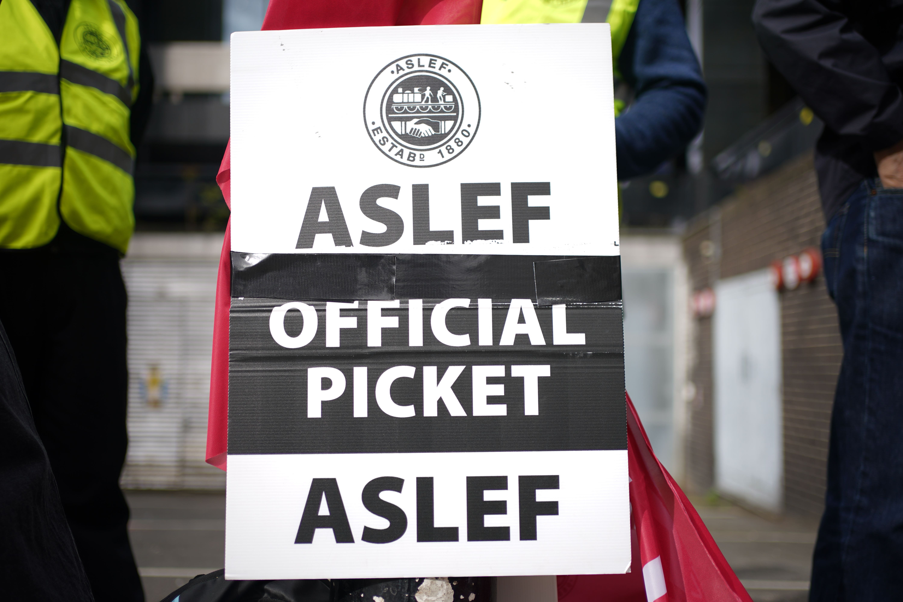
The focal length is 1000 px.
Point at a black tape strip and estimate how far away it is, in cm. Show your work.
Location: (424, 276)
Endpoints: (232, 276), (619, 279)
Size in the image = sqrt((619 - 232)**2 + (279 - 276)**2) = 387 px
True size ~ 42.4 cm
Distance from the camera = focal length * true size / size in the image = 1000 * 42.4 / 387 = 109.6 cm
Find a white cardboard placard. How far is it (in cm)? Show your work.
Location: (320, 195)
Endpoints: (424, 28), (429, 574)
Size in the image = sqrt((429 - 424)**2 + (574 - 28)**2) = 546 px
True size ~ 60.3 cm
Distance from the camera = focal length * true size / size in the image = 1000 * 60.3 / 546 = 110.4 cm
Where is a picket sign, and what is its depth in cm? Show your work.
Location: (424, 303)
Endpoints: (424, 28), (429, 574)
Size in the image = sqrt((429 - 424)**2 + (574 - 28)**2) = 546 px
True size ~ 59.8 cm
Distance from the camera = focal length * true size / size in the image = 1000 * 59.8 / 546 = 109.5 cm
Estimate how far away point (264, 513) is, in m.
1.073
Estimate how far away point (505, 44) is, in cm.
111.4
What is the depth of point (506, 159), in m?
1.108
